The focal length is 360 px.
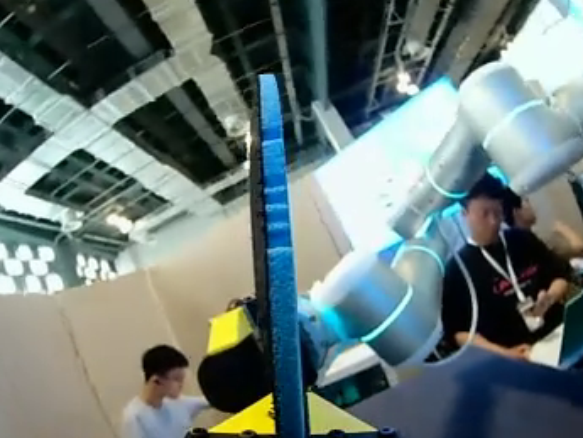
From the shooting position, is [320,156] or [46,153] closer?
[46,153]

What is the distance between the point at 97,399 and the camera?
2.006 meters

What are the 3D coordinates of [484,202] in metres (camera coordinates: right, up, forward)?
(0.741, 0.081, 1.241)

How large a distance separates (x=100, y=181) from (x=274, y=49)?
359.6 centimetres

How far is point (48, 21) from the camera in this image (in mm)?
2756

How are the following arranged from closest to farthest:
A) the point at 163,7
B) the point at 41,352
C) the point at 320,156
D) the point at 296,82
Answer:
the point at 41,352, the point at 163,7, the point at 296,82, the point at 320,156

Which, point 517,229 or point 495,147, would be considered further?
point 517,229

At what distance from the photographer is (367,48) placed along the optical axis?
5.740 meters

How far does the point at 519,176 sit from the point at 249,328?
0.403 meters

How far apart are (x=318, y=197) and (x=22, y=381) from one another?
227.3 cm

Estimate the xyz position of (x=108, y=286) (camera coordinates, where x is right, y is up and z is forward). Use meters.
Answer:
(-1.410, -0.490, 2.466)

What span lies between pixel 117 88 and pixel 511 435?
4.581 metres

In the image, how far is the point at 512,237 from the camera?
129.3 cm

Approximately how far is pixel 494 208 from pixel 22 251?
6590 mm

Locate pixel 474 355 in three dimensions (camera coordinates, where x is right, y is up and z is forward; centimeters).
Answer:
(54.8, -39.6, 91.0)

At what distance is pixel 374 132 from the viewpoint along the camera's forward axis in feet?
6.584

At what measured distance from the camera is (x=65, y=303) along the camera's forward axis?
86.44 inches

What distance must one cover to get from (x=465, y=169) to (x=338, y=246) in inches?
75.68

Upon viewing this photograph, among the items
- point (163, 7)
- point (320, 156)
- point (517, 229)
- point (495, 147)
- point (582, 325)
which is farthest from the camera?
point (320, 156)

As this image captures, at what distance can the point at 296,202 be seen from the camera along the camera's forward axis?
2.561m

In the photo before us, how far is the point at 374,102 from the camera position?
683.0 centimetres

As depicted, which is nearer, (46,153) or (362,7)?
(46,153)

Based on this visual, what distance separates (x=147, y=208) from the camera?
21.535 feet
